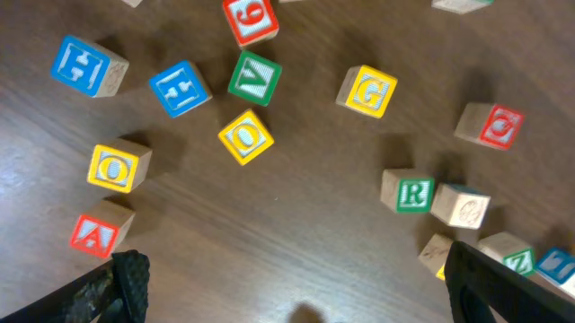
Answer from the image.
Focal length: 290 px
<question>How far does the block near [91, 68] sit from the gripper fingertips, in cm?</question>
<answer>roughly 18.7 centimetres</answer>
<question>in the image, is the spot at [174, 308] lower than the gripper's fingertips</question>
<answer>yes</answer>
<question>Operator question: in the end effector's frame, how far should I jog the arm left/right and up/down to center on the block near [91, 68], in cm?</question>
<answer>left: 13.0 centimetres / up: 4.4 centimetres</answer>
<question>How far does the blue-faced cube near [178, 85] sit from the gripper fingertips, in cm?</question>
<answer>roughly 15.5 centimetres</answer>
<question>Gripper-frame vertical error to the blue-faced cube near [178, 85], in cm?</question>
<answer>up: 3.2 centimetres</answer>
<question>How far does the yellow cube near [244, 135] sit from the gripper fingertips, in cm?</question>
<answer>roughly 13.3 centimetres</answer>
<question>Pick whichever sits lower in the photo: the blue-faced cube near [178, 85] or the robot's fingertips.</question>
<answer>the robot's fingertips</answer>
